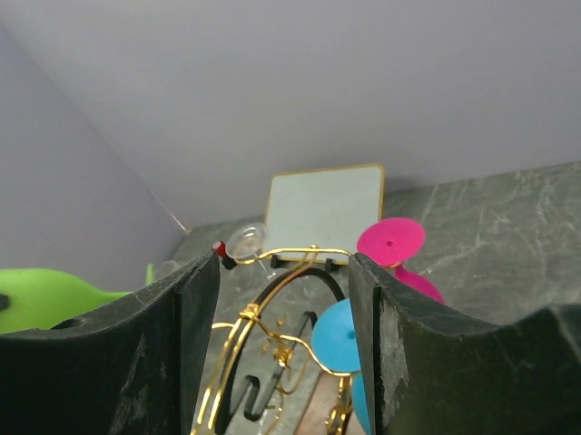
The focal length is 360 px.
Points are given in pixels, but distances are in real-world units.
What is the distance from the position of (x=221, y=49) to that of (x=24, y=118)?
508 millimetres

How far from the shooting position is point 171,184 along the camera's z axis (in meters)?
1.06

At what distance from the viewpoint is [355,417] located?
500mm

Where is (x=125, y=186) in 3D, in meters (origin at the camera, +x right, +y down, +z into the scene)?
(-0.500, -0.084, 1.035)

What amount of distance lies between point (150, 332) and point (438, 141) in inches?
29.94

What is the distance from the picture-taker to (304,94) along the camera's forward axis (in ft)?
2.45

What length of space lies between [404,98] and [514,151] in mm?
252

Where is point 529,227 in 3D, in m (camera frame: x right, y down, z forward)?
(0.413, 0.023, 0.629)

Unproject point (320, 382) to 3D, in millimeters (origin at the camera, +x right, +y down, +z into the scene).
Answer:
(38, 271, 572)

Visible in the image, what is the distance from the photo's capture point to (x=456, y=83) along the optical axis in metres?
0.65

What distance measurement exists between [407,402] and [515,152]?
0.78m

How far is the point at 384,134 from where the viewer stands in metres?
0.76

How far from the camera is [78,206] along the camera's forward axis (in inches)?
35.73

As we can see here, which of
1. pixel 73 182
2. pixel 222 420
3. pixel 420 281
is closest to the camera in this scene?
pixel 222 420

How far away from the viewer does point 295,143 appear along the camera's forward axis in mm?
841

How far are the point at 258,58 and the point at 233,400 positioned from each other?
622 millimetres

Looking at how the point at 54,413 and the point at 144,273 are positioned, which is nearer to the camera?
the point at 54,413

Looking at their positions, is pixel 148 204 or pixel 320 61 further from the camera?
pixel 148 204

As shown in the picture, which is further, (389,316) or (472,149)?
(472,149)

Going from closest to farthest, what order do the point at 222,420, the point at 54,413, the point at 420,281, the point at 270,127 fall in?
the point at 54,413
the point at 222,420
the point at 420,281
the point at 270,127

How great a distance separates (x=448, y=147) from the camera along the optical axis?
29.44 inches

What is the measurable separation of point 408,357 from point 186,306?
6.5cm

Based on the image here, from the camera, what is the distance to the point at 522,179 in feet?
2.36
